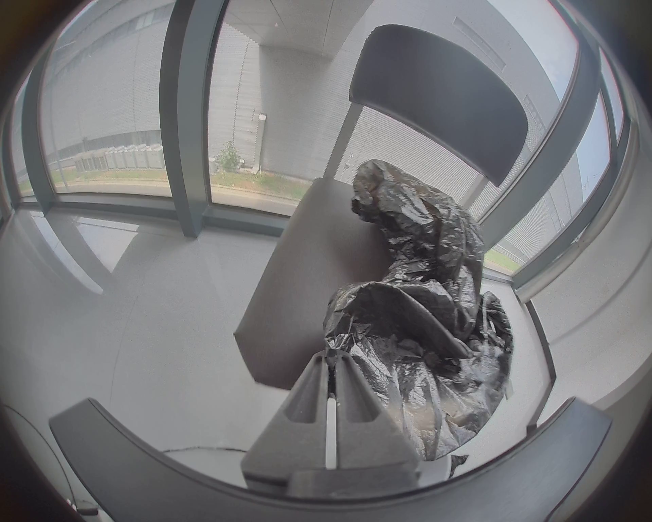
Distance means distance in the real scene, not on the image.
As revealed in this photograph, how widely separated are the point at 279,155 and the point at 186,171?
0.326 metres

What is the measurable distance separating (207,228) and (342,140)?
665mm

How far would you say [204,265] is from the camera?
1.901 ft

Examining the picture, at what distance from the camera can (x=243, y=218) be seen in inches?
27.33

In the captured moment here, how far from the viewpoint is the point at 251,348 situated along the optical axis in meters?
0.120

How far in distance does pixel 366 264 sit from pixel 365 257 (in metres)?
0.012

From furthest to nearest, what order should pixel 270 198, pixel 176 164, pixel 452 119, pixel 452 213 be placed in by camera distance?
pixel 270 198 → pixel 176 164 → pixel 452 119 → pixel 452 213

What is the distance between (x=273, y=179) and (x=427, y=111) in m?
0.574

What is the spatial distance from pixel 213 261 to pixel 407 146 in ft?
3.056

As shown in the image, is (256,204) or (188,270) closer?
(188,270)

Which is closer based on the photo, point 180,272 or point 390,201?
point 390,201

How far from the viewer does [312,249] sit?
19.6cm

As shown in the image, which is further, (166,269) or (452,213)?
(166,269)

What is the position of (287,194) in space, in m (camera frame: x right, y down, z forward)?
(-0.160, -0.281, 0.703)

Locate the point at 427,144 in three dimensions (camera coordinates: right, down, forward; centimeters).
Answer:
(46.1, -53.2, 63.6)

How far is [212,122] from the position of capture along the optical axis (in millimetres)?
435

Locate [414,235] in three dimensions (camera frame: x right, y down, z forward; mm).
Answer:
(85, -25, 157)

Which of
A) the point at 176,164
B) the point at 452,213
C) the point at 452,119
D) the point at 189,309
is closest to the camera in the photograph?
the point at 452,213

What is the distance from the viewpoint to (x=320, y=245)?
204 mm

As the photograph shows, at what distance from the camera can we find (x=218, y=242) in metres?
0.655

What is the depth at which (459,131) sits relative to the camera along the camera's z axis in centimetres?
23.2

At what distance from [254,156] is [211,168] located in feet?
0.618

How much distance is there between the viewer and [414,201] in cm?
16.5
